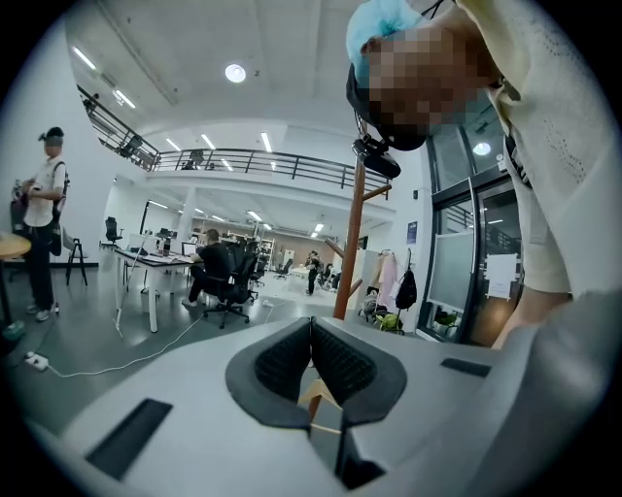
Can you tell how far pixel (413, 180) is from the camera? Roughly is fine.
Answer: 2.81m
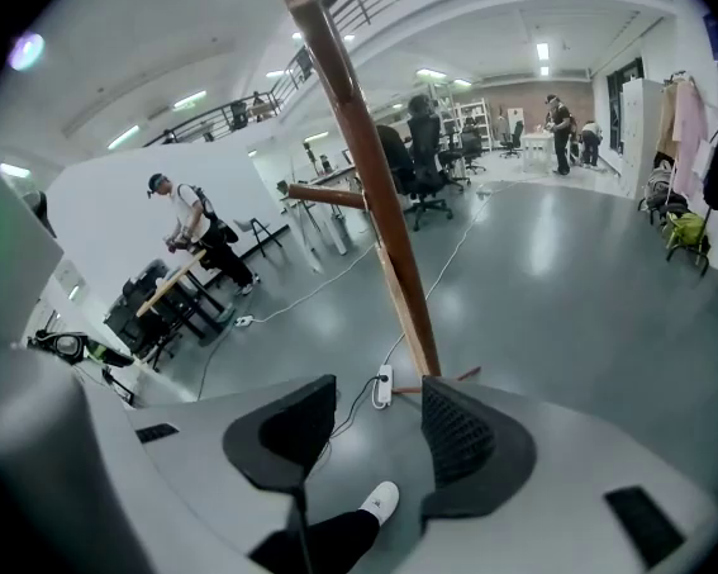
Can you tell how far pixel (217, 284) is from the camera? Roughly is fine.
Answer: 3.24m
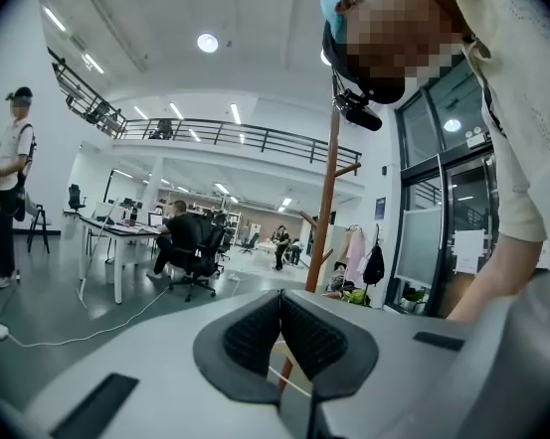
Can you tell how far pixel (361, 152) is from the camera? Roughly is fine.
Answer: 3.81m
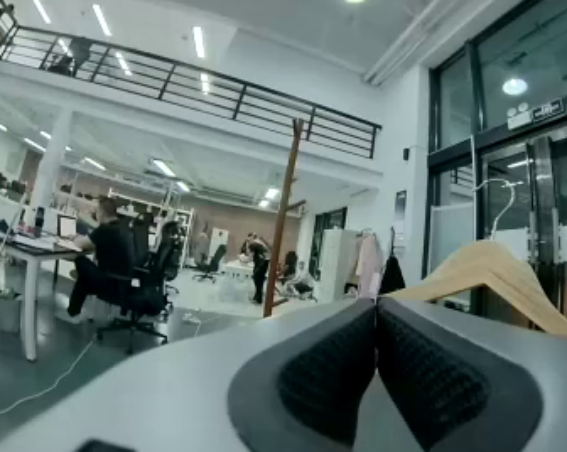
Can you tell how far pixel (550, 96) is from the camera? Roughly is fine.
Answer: 1.51m
